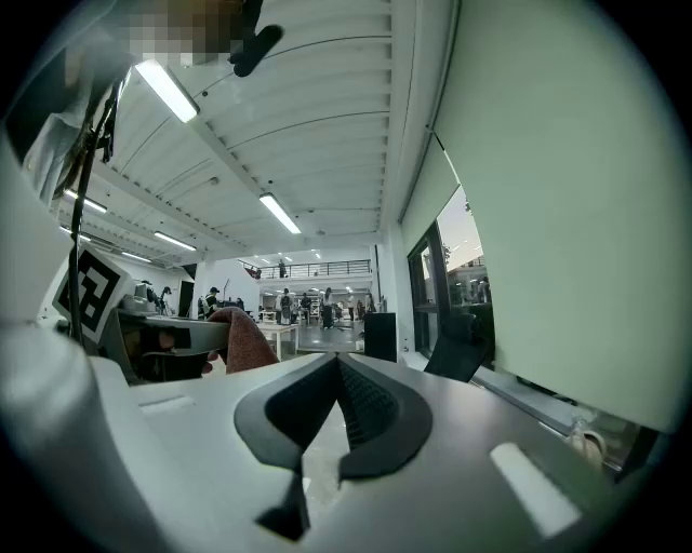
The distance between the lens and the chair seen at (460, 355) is 0.82 m.
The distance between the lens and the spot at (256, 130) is 1.32 m.
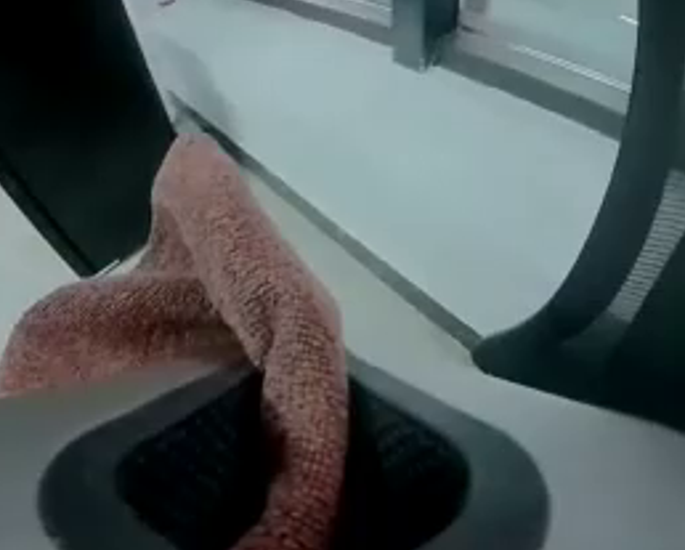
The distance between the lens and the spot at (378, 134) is 0.66 m.
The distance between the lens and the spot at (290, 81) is 0.76 m.
